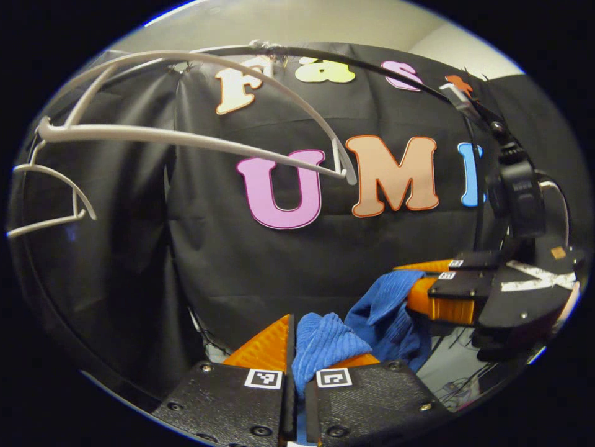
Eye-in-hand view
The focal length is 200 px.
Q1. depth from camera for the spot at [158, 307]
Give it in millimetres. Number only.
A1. 543

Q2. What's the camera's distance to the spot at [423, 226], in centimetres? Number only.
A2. 59.8

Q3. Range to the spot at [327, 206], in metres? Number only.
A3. 0.623

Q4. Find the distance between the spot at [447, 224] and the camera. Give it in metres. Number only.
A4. 0.585

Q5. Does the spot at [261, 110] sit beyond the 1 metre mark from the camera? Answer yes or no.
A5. No.

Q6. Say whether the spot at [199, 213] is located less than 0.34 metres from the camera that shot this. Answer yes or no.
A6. No.

